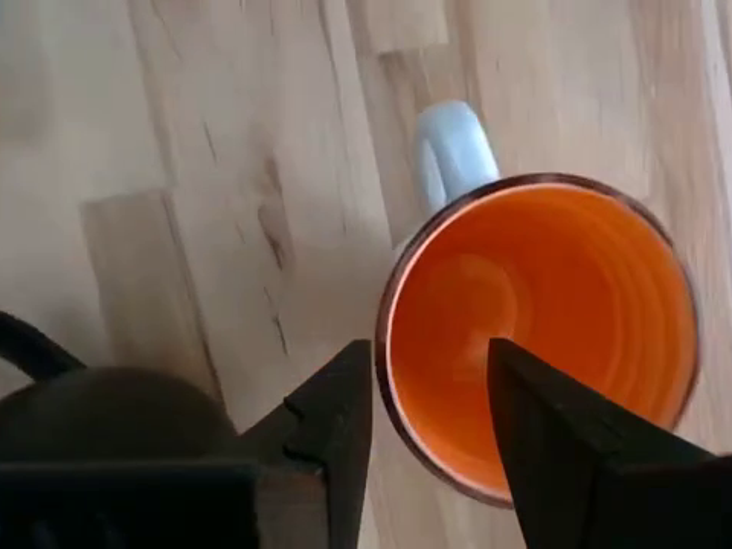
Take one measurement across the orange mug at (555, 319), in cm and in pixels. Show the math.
Real span ≈ 8.5 cm
Edge pixels: (386, 283), (696, 350)
Span in pixels = sqrt((696 - 386)^2 + (350 - 283)^2) = 317 px
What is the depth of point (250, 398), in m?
0.224
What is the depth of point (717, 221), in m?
0.239
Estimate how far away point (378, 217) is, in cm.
22.7
